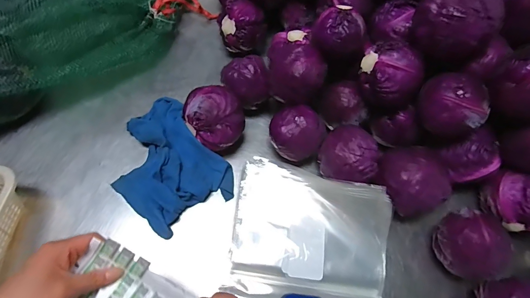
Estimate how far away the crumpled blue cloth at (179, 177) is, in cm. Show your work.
Edge pixels: (155, 100), (232, 198)
Real size ≈ 23.3 cm
Size in pixels = √((232 - 155)² + (198 - 100)²) = 125 px
Focal length ≈ 320 px
Distance from the camera = focal length · real size / size in pixels = 320 · 23.3 / 125 = 59.6 cm
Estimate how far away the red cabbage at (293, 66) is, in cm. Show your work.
Edge pixels: (297, 29), (297, 104)
Real size ≈ 13.7 cm
Size in pixels = 104 - 29 = 75 px
Distance from the camera = focal length · real size / size in pixels = 320 · 13.7 / 75 = 58.5 cm
